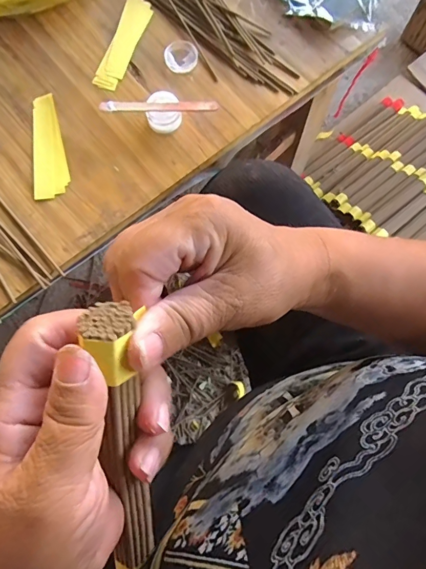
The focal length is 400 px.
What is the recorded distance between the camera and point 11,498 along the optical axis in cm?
13.2

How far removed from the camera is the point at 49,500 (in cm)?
13.1

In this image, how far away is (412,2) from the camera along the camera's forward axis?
1054 millimetres

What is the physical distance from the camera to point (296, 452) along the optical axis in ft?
0.688

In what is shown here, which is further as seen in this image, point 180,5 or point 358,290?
point 180,5

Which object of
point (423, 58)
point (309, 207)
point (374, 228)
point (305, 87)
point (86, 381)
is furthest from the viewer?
point (423, 58)

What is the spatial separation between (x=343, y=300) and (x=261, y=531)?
124 millimetres

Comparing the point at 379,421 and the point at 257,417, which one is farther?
the point at 257,417

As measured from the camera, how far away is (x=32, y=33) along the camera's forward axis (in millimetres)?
470

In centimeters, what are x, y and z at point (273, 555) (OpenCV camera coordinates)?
(2.6, 11.4, 16.8)

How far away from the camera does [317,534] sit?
161 mm

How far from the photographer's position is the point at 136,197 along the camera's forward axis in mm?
418

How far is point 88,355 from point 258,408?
24.0cm

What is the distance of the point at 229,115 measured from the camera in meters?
0.444

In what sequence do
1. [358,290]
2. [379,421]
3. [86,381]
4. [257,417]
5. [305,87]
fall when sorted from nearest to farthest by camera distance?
[86,381] < [379,421] < [358,290] < [257,417] < [305,87]

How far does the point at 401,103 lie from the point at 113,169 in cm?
78.8

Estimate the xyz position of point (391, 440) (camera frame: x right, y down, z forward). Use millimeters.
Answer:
(82, 71, 183)

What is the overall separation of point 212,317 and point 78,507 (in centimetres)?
8.4

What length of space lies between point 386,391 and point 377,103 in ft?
3.052

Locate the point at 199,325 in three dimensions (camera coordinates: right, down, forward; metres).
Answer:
(-0.006, 0.017, 0.165)

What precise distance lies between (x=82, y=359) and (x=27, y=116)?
396 millimetres

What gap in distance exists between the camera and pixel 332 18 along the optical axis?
454 mm
